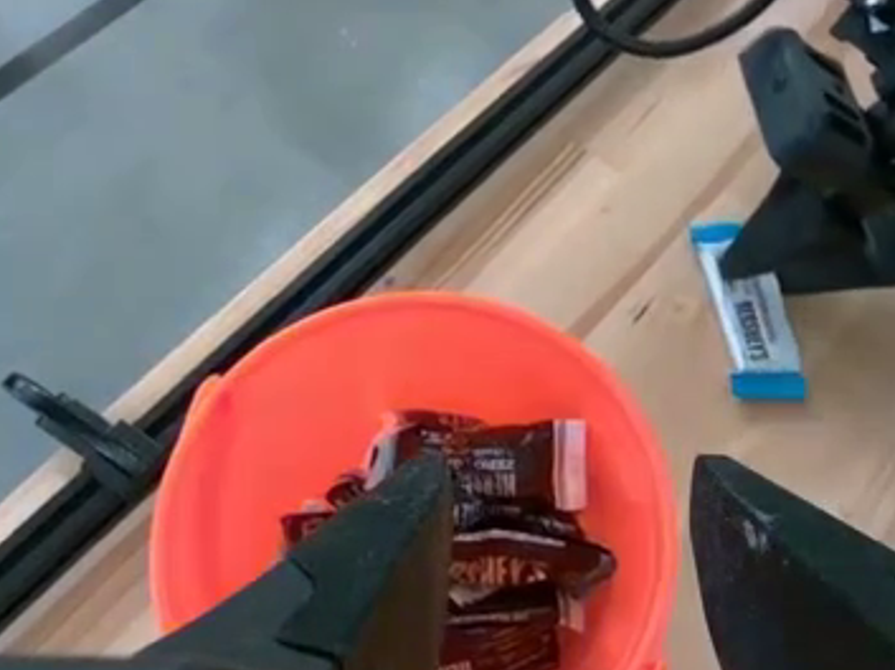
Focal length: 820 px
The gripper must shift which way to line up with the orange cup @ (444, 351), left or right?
I'm going with left.
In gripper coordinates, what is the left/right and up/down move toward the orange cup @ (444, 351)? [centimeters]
You'd move 3.1 cm left and 3.8 cm down.
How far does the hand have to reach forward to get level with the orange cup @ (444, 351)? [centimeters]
16.4 cm in the pointing direction.
